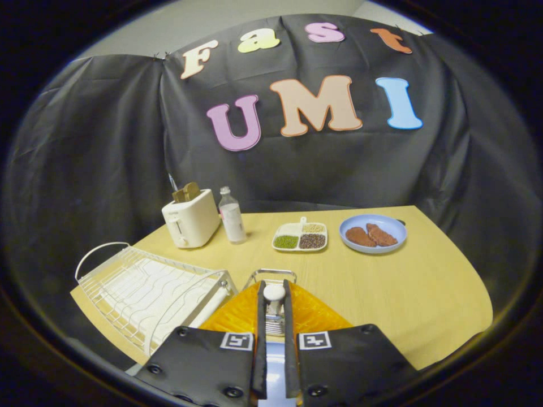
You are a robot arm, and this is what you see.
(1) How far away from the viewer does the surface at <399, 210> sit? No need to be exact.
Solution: Estimated at 23 inches.
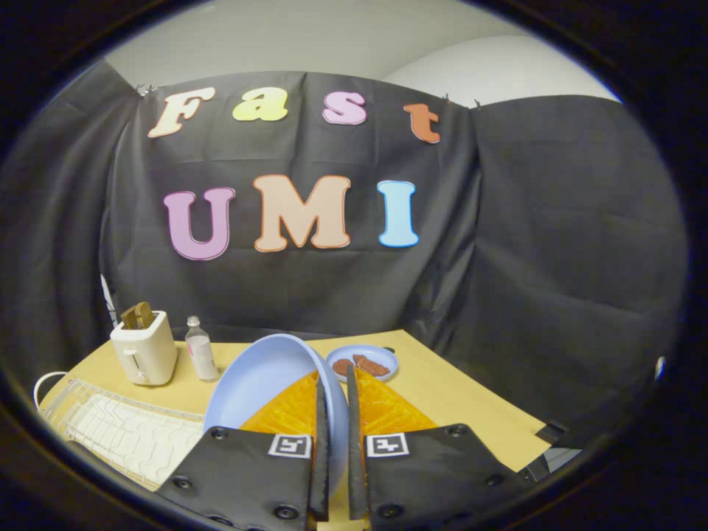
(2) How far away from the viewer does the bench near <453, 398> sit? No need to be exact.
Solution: Estimated at 18 inches.
